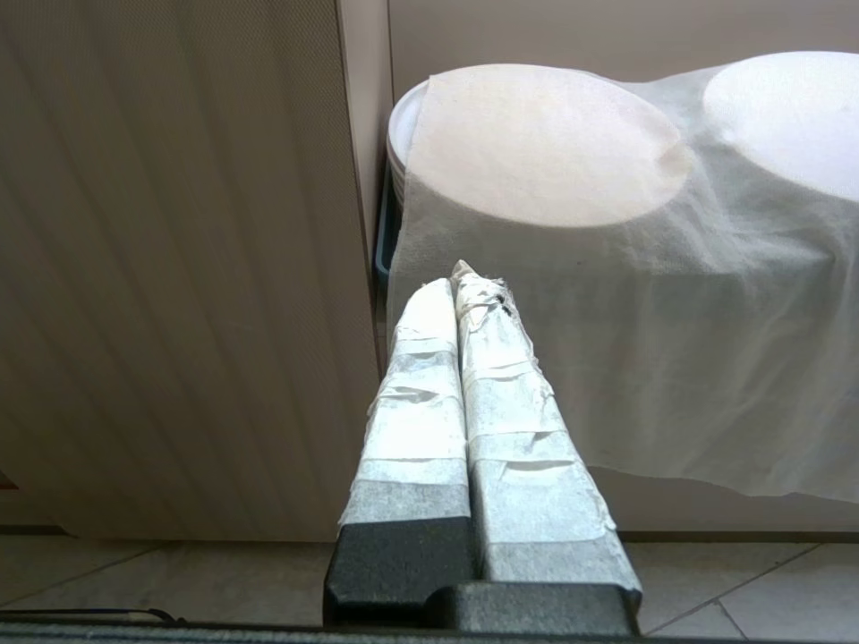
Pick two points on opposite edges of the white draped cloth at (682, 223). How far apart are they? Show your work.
True size ≈ 38.8 cm
Edge pixels: (682, 74), (682, 478)
Size in the image = 478 − 74 = 404 px
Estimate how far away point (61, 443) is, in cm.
55.3
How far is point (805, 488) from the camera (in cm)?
58.2
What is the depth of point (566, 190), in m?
0.410
